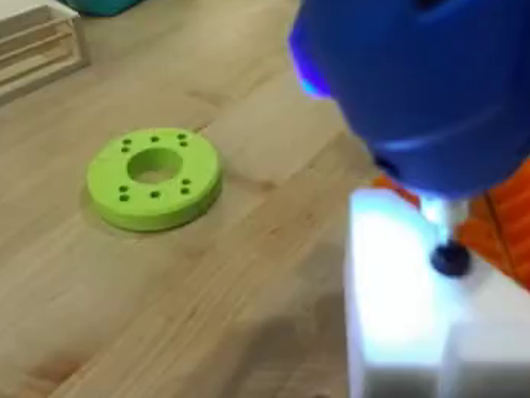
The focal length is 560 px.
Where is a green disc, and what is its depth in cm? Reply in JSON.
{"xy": [154, 169], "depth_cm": 40.4}
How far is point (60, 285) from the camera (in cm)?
32.8
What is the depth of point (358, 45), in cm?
10.4
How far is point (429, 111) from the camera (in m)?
0.108
